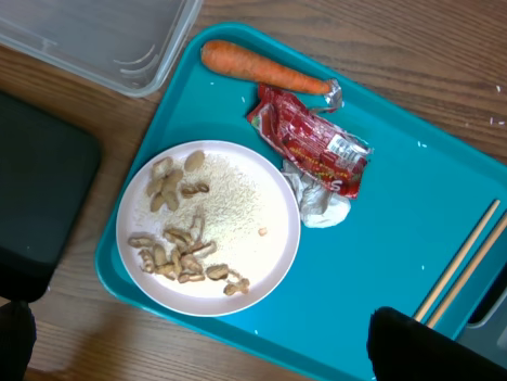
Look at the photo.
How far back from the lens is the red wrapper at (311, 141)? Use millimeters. About 346 millimeters from the camera.
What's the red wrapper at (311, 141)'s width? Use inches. Maybe 2.1 inches.
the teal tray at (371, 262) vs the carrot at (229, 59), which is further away The teal tray is deeper.
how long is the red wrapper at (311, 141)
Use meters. That's around 0.122 meters.
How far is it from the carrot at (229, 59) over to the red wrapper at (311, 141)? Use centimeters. I'd say 11.2 centimeters.
